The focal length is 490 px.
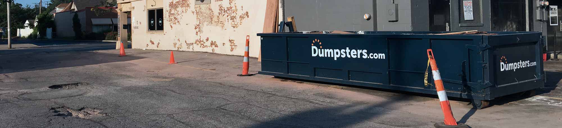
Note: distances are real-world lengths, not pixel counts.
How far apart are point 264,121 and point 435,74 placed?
2.27 m

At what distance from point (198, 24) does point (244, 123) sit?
1625 cm

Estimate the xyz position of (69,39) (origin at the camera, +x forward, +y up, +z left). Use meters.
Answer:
(58.81, 2.89, 25.36)

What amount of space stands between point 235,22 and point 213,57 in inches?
65.8

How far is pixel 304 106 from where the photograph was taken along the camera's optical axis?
25.4ft

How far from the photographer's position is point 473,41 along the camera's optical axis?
7.20 meters

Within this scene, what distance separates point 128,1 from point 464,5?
764 inches

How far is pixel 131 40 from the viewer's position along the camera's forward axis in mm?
27906

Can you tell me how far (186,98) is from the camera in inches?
340

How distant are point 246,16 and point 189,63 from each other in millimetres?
3678

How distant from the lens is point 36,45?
40.2 m

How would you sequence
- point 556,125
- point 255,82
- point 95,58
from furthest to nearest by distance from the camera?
point 95,58 > point 255,82 > point 556,125

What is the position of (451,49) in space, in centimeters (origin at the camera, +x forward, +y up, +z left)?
(755, 23, -262)

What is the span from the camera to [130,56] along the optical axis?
20766mm

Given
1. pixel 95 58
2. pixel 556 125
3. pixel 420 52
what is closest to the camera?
pixel 556 125

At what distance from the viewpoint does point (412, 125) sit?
625 cm

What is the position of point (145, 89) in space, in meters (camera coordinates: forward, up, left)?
(9.79, -0.51, 2.71)

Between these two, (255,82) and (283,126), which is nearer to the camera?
(283,126)

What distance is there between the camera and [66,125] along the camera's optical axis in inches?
251

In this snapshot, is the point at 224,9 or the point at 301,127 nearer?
the point at 301,127

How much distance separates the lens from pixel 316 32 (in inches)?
479

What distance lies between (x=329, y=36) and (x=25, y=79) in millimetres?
7555
